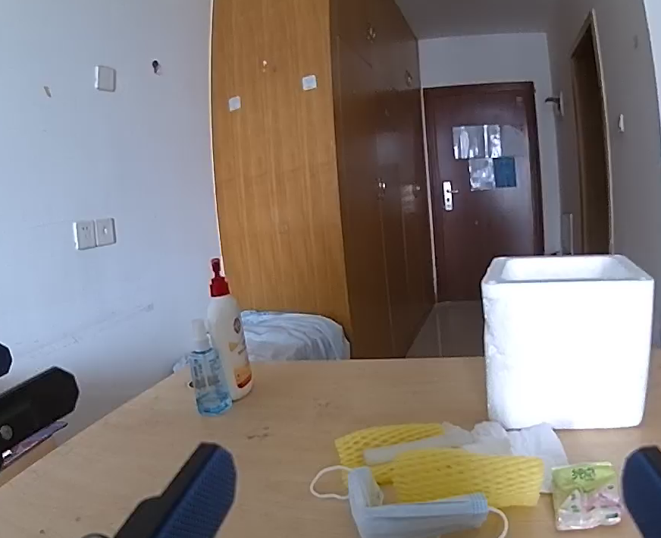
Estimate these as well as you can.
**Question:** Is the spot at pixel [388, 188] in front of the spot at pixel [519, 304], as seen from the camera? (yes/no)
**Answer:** no

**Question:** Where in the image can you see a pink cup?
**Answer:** I can't find the pink cup in this picture.

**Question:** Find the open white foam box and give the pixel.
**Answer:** [566, 347]

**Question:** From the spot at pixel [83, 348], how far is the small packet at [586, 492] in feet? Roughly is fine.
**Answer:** approx. 5 ft

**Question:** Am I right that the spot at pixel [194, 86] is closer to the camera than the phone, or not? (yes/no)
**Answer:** I don't see any phone in this image.

